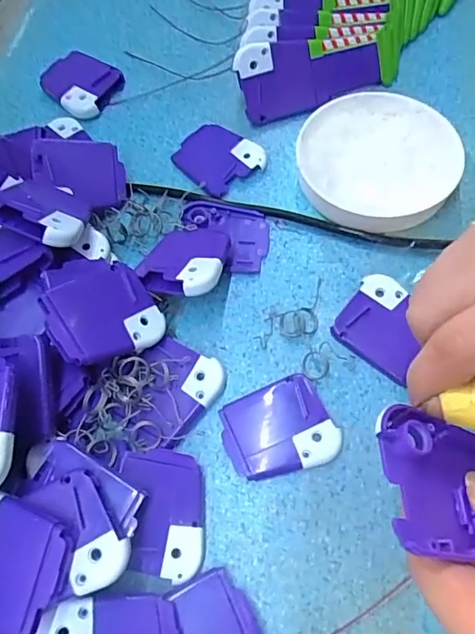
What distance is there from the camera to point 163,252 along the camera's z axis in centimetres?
31.2

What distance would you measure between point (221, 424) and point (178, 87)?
0.886ft

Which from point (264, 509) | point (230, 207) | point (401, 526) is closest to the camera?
point (401, 526)

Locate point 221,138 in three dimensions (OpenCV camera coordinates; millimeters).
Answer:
(-12, -135, 368)

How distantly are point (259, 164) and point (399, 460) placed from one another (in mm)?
241

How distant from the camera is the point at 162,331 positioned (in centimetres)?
29.1

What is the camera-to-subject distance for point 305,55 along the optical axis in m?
0.355

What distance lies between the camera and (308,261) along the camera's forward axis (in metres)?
0.325

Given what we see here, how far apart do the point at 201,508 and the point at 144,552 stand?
0.117 feet

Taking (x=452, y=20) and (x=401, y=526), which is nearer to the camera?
(x=401, y=526)

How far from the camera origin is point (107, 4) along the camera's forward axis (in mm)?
444

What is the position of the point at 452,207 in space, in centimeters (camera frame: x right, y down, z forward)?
(14.7, -7.5, 33.4)

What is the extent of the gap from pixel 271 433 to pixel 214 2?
375 mm

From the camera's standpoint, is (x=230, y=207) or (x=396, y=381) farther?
(x=230, y=207)

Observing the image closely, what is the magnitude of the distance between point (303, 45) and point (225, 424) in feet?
0.897

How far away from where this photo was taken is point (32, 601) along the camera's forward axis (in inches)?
8.10

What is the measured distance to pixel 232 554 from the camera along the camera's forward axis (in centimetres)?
26.0

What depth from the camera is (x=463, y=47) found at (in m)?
0.395

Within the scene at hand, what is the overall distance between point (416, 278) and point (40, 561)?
258 mm

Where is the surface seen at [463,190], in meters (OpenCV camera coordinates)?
(0.157, -0.088, 0.339)

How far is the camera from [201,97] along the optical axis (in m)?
0.391

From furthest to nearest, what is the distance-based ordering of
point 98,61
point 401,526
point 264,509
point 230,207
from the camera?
point 98,61
point 230,207
point 264,509
point 401,526
